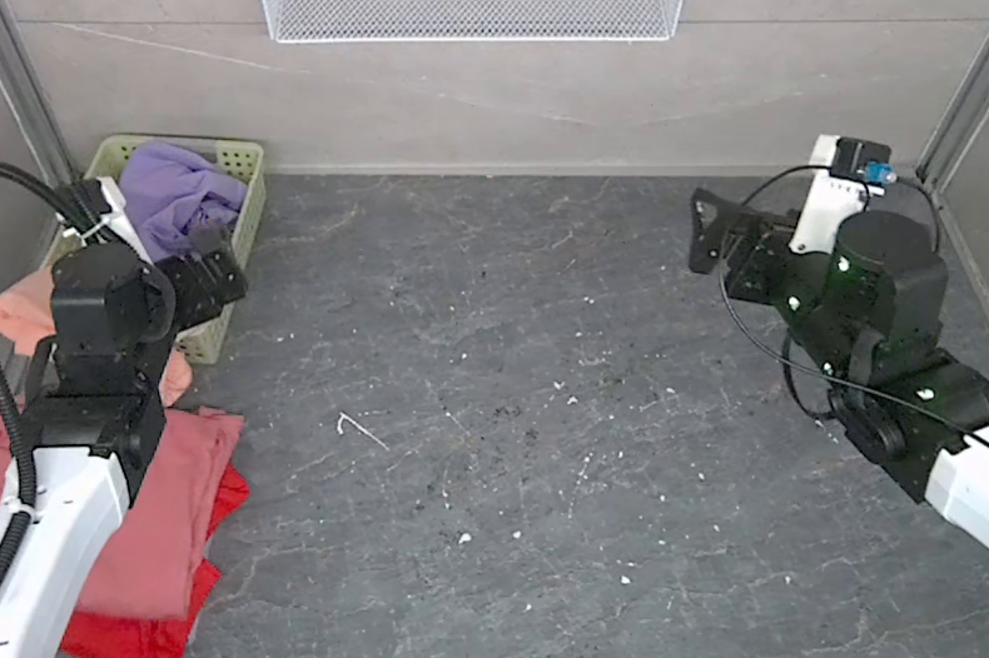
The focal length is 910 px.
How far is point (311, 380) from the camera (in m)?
1.028
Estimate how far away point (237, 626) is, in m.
0.859
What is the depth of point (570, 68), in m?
1.140
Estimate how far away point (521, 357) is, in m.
1.051
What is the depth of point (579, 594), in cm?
87.6
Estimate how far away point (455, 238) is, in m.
1.161
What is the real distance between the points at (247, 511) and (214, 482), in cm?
5.8
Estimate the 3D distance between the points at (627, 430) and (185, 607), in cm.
47.6
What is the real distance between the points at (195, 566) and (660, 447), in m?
0.484
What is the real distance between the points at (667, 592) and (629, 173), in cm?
56.4
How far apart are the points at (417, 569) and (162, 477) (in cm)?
26.4
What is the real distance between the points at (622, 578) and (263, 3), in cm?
67.3
